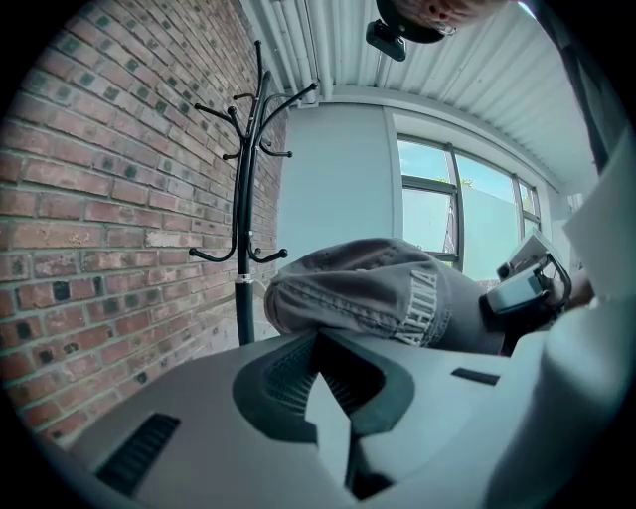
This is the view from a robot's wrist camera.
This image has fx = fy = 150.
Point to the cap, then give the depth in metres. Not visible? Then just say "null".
[368, 289], 0.100 meters

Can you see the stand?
yes

